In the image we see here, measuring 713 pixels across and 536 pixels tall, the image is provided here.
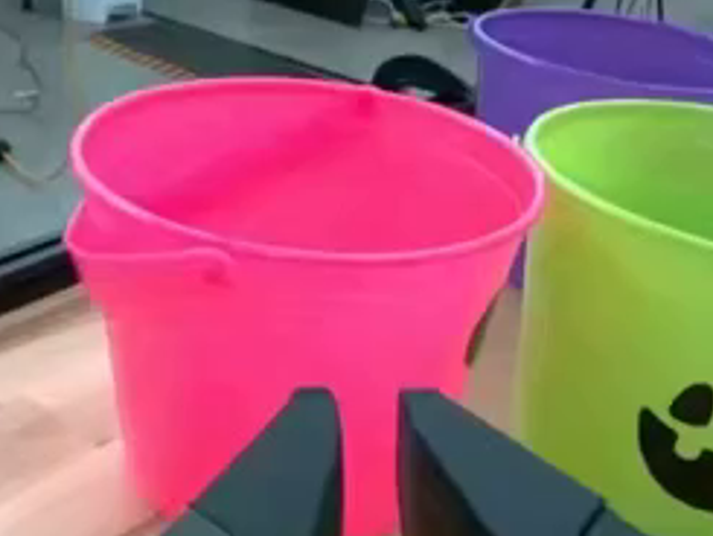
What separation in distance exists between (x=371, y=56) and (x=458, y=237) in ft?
12.504

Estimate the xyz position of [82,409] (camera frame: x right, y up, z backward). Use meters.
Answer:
(-0.103, -0.053, -0.348)

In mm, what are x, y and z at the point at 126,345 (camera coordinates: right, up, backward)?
(-67, -22, -269)

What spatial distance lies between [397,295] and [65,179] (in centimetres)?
251.8

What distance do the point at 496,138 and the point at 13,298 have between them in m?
0.222

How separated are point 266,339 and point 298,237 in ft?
0.429

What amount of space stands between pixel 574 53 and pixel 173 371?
1.170 feet

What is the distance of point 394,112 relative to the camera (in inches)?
13.77

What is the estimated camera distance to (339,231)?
0.368m

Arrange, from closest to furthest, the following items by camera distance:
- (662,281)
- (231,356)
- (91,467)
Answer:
(231,356) < (662,281) < (91,467)

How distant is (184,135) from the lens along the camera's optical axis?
342mm

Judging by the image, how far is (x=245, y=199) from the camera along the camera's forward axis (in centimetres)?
36.2

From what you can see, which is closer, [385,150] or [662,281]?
[662,281]

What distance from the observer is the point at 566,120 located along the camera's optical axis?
360 millimetres

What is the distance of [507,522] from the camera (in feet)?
0.242

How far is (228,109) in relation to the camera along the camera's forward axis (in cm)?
34.9

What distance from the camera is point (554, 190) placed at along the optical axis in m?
0.293

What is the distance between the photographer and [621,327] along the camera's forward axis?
0.954 feet

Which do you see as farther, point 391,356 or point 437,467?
point 391,356

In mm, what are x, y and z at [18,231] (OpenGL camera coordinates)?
(-846, 92, -2300)

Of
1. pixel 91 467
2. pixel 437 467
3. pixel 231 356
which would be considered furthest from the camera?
pixel 91 467

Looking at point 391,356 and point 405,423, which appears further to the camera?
point 391,356

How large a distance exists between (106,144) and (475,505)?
0.838ft
